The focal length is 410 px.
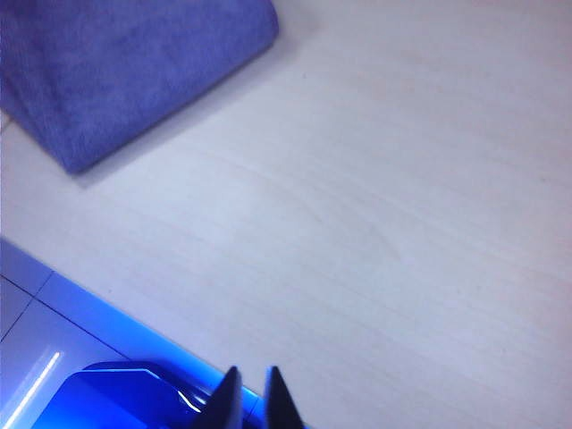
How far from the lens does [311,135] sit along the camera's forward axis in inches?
10.09

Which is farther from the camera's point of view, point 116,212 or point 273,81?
point 273,81

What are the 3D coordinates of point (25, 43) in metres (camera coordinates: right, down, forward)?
(-0.174, -0.111, 0.266)

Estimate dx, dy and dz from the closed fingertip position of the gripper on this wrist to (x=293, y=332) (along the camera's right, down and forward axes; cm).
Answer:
(1.0, 2.5, 11.6)

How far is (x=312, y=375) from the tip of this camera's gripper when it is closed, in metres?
0.118

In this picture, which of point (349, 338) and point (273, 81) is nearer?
point (349, 338)

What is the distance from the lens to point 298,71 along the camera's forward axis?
276 millimetres

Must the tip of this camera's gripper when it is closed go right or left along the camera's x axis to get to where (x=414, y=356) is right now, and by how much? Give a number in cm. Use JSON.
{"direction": "right", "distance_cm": 7.0}

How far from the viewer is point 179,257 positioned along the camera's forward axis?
0.757ft

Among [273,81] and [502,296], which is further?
[273,81]

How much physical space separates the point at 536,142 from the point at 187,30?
0.232 m

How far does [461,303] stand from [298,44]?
7.81 inches

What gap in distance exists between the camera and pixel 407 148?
248 mm

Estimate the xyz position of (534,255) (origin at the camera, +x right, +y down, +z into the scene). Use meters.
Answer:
(0.131, 0.023, 0.219)

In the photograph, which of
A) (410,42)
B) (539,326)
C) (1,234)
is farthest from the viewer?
(410,42)

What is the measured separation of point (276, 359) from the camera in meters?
0.207

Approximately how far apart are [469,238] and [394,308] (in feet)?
0.192

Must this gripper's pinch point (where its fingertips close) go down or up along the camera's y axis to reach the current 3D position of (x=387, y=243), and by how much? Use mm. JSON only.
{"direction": "up", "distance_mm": 20}

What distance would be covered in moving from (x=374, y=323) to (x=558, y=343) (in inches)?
3.54

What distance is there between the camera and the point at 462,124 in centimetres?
25.2

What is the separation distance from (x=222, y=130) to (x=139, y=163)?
0.183 ft

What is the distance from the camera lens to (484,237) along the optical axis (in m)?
0.225

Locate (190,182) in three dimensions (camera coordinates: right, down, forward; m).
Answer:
(-0.061, -0.019, 0.249)

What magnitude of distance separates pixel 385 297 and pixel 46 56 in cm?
26.5

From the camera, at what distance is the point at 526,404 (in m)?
0.193

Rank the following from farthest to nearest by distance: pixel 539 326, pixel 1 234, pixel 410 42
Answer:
pixel 410 42, pixel 1 234, pixel 539 326

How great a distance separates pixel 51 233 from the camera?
0.241 metres
